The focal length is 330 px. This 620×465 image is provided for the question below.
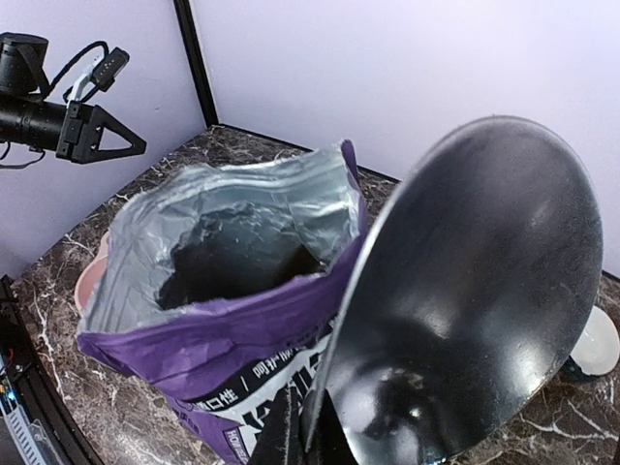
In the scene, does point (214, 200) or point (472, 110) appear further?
point (472, 110)

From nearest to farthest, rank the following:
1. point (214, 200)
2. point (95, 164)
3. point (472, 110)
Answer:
point (214, 200) < point (472, 110) < point (95, 164)

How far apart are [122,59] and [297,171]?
0.932 feet

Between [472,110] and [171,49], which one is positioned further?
[171,49]

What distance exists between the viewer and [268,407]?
0.18 metres

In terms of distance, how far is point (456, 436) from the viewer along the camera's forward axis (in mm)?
154

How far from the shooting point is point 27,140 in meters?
0.28

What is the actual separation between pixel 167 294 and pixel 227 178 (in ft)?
0.29

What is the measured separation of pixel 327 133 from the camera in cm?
72.4

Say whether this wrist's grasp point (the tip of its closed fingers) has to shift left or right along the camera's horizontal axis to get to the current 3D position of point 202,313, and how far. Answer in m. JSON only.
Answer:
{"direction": "left", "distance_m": 0.043}

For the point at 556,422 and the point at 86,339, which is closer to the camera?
the point at 86,339

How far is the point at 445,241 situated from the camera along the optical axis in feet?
0.41

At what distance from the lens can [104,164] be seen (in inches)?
28.29

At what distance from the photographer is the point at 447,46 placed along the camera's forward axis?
0.45 metres

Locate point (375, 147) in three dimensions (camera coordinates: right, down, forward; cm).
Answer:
(15.6, -18.0, 67.2)

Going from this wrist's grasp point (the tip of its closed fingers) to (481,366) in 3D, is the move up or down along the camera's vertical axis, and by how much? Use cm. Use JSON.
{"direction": "down", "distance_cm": 2.1}

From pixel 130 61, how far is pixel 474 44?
0.74 m

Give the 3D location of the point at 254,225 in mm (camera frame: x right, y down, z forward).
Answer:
(-35, -6, 251)

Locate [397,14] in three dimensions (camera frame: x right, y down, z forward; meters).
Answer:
(0.161, -0.365, 0.456)

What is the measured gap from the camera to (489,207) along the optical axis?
4.69 inches

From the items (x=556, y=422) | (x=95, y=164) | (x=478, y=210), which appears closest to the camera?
(x=478, y=210)

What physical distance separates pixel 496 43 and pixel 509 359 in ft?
1.54

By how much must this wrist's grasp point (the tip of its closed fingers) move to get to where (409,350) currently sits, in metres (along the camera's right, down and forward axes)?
(0.053, 0.006, 0.058)

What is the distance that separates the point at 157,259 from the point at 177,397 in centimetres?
9.1

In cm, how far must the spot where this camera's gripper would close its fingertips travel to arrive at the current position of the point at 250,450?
17.2

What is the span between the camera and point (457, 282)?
5.53 inches

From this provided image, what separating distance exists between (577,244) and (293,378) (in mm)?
180
